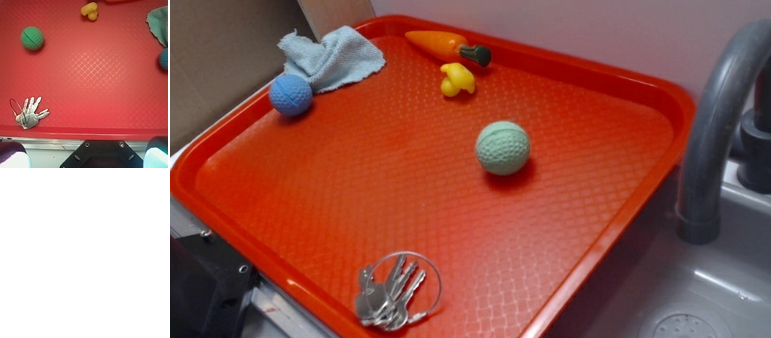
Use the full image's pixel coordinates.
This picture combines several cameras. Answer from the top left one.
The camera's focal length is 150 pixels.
Judging from the image, how far is the small yellow toy at 90,10 from the pale green ribbed ball at 31,37?
[A] 11.7 cm
[B] 5.5 cm
A
Need depth of the small yellow toy at 90,10 from the camera.
[A] 66.8 cm
[B] 42.8 cm
[C] 27.4 cm
C
need width of the pale green ribbed ball at 31,37
[A] 7.1 cm
[B] 13.1 cm
[C] 2.1 cm
[D] 3.9 cm
D
I'd like the distance from the camera to the pale green ribbed ball at 31,37.
[A] 54.8 cm
[B] 37.6 cm
[C] 80.0 cm
[D] 25.8 cm
D
